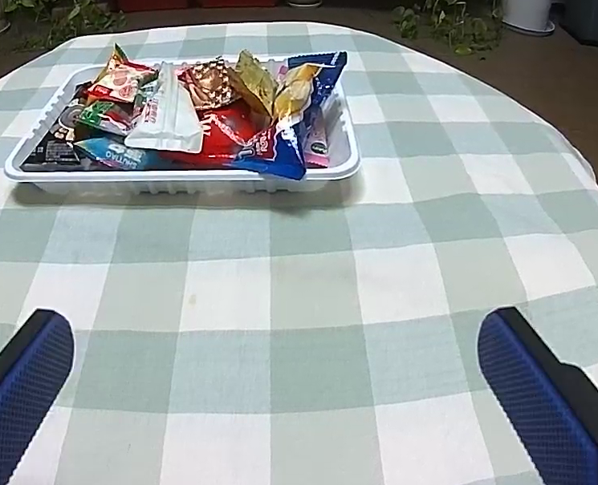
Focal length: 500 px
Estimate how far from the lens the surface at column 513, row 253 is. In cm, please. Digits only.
31.9
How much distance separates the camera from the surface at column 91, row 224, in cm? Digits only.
34.0
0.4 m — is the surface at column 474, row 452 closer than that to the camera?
Yes.
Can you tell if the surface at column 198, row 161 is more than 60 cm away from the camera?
No.
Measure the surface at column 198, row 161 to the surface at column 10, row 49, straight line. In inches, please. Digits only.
76.3
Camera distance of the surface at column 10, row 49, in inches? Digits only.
67.9
